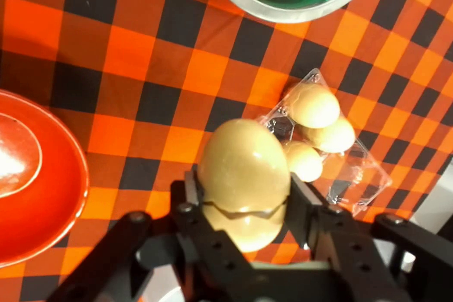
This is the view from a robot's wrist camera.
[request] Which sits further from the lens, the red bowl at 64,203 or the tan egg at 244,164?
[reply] Farther: the red bowl
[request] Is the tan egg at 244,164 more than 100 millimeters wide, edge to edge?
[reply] No
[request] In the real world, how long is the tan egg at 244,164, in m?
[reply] It's 0.065 meters long.
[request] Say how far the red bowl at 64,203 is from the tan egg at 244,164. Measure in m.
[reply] That's roughly 0.199 meters.
